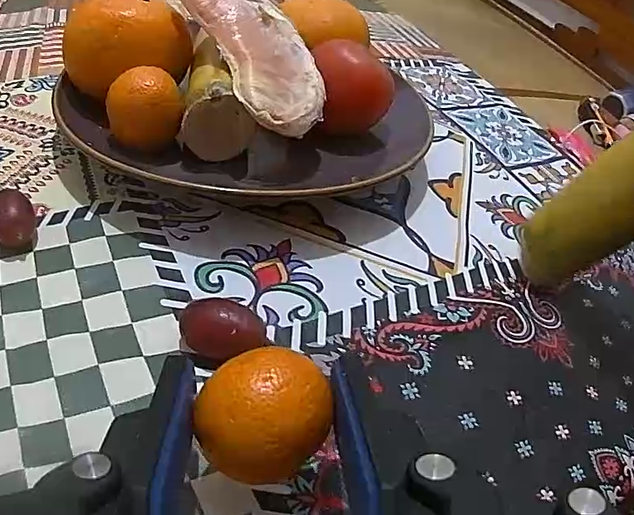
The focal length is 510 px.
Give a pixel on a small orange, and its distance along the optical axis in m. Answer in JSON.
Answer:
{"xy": [263, 413], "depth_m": 0.102}

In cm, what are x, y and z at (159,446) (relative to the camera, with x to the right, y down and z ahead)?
(-2.7, 3.4, 8.3)

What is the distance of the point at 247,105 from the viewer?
0.638ft

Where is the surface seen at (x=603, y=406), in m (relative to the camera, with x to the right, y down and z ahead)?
(0.114, 0.059, 0.173)

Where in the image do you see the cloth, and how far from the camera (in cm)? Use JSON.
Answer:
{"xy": [556, 398], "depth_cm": 17.2}

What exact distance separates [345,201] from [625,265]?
165mm

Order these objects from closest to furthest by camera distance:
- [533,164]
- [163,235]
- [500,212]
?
[163,235] < [500,212] < [533,164]

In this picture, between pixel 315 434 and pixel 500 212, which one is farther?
pixel 500 212

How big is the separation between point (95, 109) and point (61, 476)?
0.20 m

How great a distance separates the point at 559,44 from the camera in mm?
1356

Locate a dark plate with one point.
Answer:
[372, 169]

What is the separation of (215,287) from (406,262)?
0.262 feet

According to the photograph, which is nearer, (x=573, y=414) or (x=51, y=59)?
(x=573, y=414)

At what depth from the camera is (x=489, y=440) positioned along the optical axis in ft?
0.51

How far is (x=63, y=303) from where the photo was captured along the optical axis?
0.16m

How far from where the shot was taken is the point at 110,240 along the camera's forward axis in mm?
188

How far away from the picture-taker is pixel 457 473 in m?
0.08

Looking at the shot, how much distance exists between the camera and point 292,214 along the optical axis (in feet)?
0.72

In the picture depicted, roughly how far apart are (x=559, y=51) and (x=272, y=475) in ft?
5.14

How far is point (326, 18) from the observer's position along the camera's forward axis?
26.2 cm
